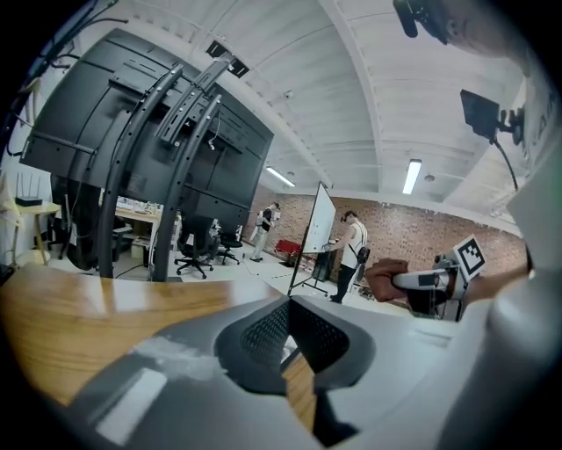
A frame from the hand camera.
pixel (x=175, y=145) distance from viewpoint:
1.3 feet
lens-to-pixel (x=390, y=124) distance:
4.2 feet
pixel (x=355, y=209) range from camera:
10.8 feet
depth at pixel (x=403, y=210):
8.5 feet
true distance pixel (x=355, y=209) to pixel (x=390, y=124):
7.4 feet
